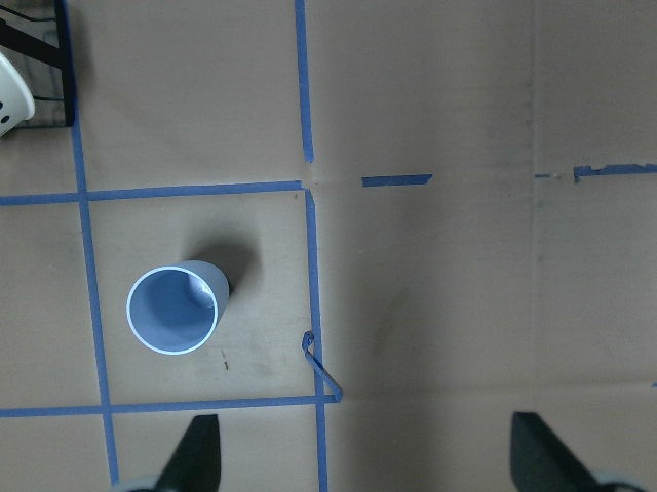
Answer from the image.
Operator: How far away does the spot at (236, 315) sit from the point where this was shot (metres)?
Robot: approx. 0.517m
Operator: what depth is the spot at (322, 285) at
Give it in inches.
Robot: approx. 20.2in
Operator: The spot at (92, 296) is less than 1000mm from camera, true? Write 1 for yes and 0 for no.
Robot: 1
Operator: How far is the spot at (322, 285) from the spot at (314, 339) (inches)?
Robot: approx. 2.4in
